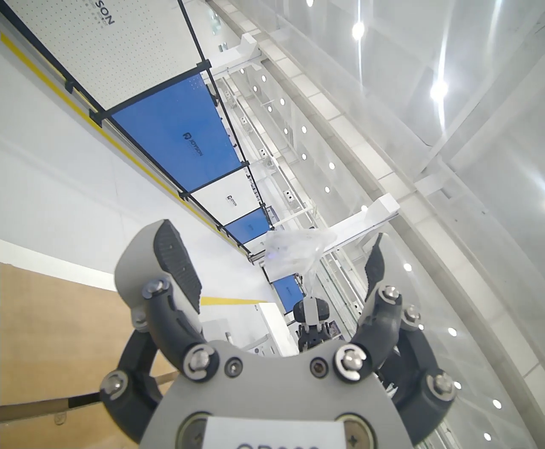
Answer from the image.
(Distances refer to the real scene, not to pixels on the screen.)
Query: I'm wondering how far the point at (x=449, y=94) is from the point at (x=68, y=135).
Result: about 8.357 meters
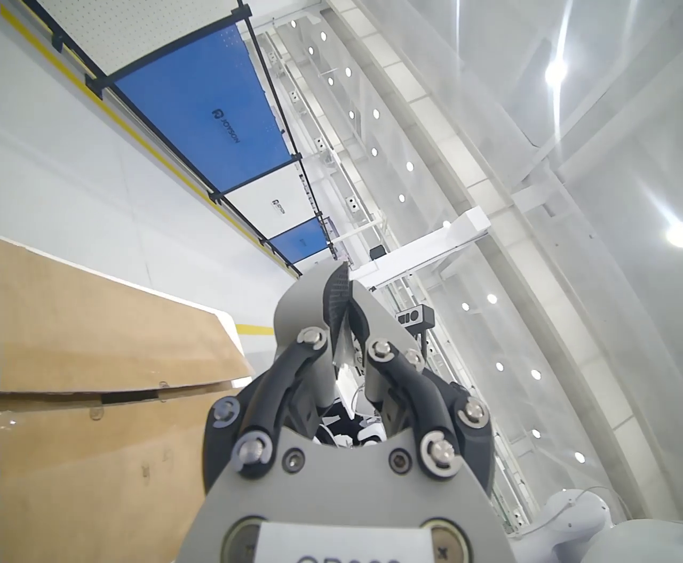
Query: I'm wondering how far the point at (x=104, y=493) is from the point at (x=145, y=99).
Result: about 2.542 meters
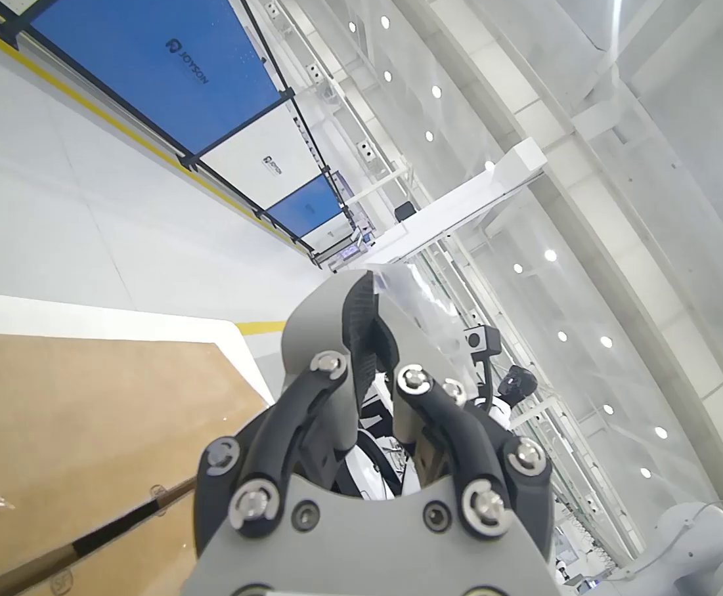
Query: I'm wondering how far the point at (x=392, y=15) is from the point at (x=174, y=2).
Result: about 9.541 meters
